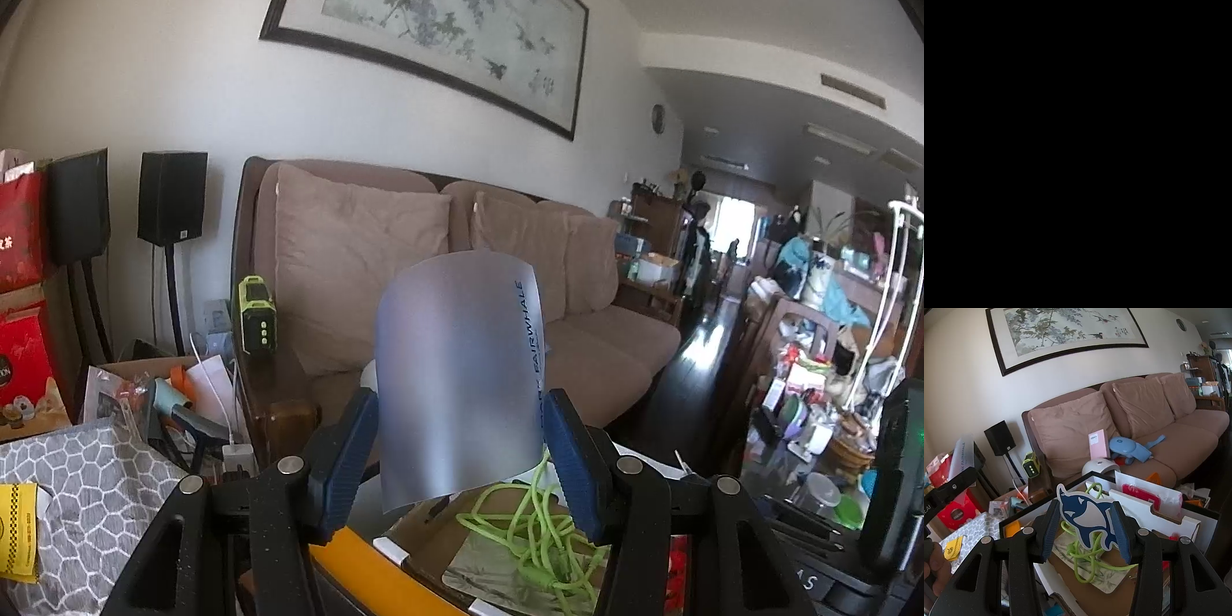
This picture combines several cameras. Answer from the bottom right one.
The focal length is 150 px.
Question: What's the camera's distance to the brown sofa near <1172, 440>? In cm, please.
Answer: Around 81.8 centimeters

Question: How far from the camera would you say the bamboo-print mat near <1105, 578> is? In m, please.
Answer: Around 0.153 meters

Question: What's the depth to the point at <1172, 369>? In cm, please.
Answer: Around 143.9 centimeters

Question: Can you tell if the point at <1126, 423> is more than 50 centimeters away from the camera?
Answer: Yes

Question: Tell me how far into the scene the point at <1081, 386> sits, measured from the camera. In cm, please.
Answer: Around 117.4 centimeters

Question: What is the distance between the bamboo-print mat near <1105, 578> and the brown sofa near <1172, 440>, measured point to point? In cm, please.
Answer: Around 93.9 centimeters

